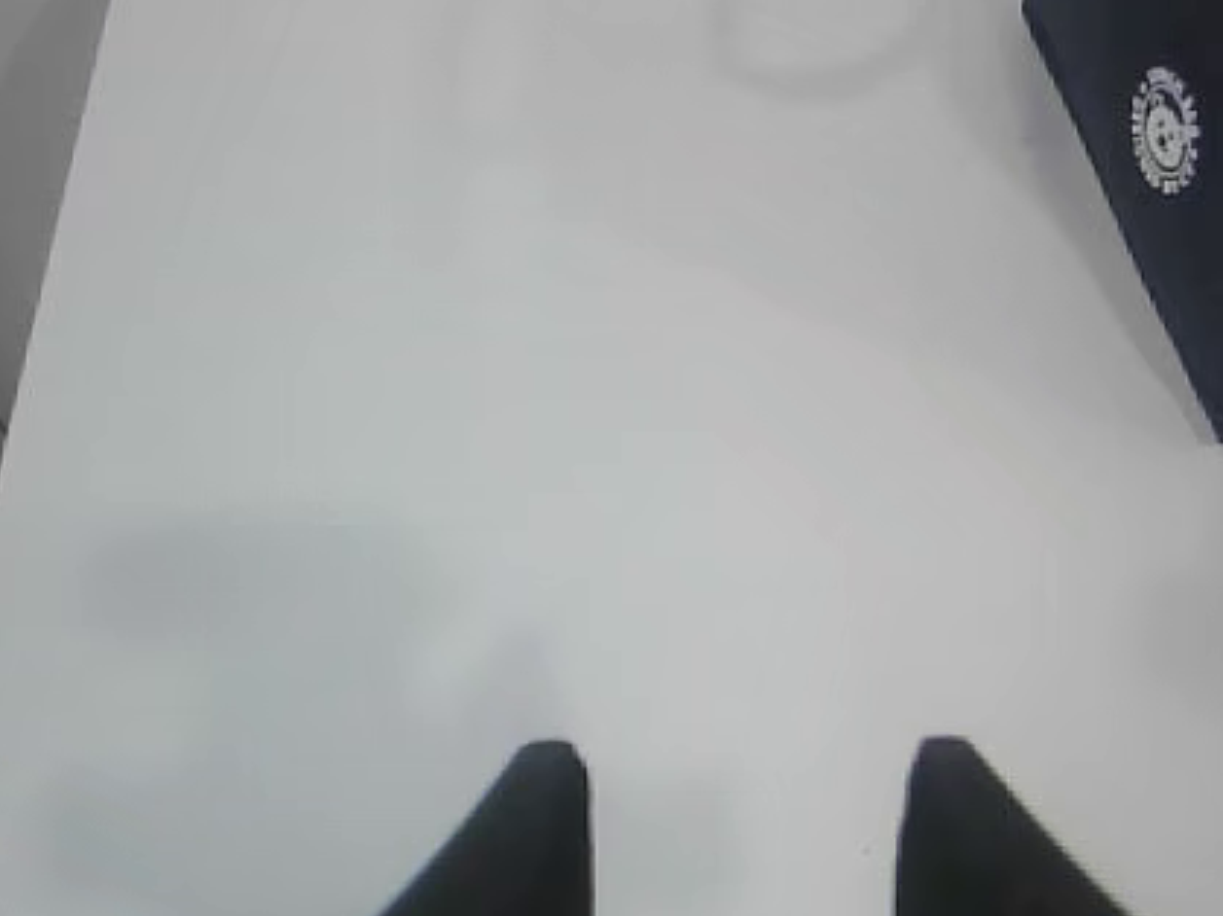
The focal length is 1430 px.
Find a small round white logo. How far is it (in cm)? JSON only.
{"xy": [1166, 123], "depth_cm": 36.8}
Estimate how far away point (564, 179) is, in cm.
48.1
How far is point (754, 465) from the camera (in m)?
0.40
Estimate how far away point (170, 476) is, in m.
0.43
